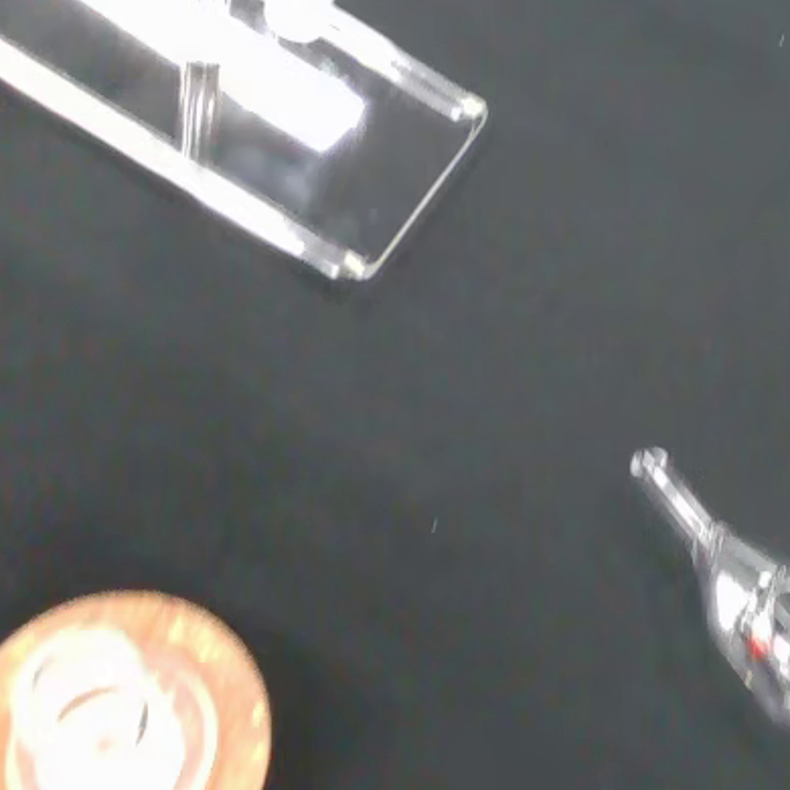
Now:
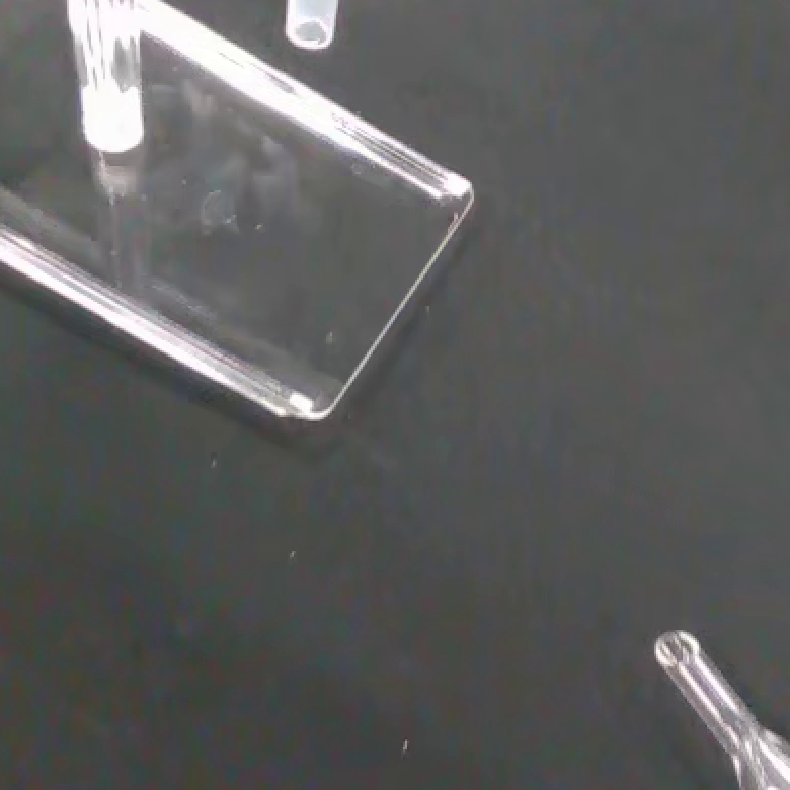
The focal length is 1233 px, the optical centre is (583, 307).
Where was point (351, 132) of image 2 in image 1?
[389, 62]
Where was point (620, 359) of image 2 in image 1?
[604, 249]
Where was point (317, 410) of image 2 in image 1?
[362, 272]
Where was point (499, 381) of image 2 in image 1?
[506, 259]
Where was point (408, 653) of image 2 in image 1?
[436, 454]
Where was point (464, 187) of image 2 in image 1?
[479, 108]
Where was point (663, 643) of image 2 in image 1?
[637, 457]
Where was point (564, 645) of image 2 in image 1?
[559, 456]
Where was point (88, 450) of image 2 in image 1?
[183, 289]
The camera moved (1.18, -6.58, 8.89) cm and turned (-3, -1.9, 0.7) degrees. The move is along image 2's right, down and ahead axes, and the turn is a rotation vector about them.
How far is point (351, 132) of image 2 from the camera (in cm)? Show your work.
Match in image 1: (389, 62)
Lens distortion: small
Without the rotation = (389, 62) rotated by (3, 1.9, -0.7) degrees = (425, -2)
Parallax in y = -2 - 132 = -134 px
Pixels from centre = -2 - 307 = -309 px
Depth = (focal length · move down - pixels from centre · move ahead) / parallax = (1233 · (-6.58) - (-309) · 8.89) / (-134) = (-8113.14 - (-2747.01)) / (-134) = -5366.13 / (-134) = 40.0 cm
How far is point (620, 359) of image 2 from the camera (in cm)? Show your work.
Match in image 1: (604, 249)
Lens distortion: small
Without the rotation = (604, 249) rotated by (3, 1.9, -0.7) degrees = (644, 183)
Parallax in y = 183 - 359 = -176 px
Pixels from centre = 183 - 307 = -124 px
Depth = (focal length · move down - pixels from centre · move ahead) / parallax = (1233 · (-6.58) - (-124) · 8.89) / (-176) = (-8113.14 - (-1102.36)) / (-176) = -7010.78 / (-176) = 39.8 cm
